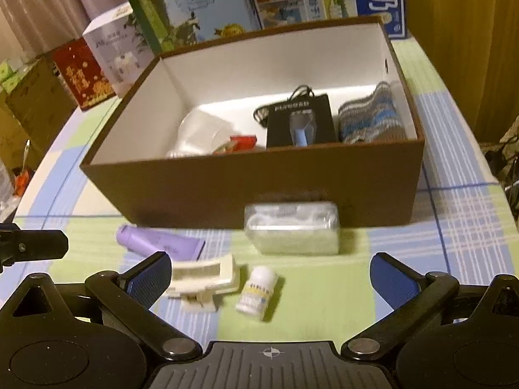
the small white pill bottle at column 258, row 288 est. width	2.6 cm
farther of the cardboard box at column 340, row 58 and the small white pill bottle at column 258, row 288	the cardboard box
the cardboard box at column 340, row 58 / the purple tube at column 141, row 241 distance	36.1 cm
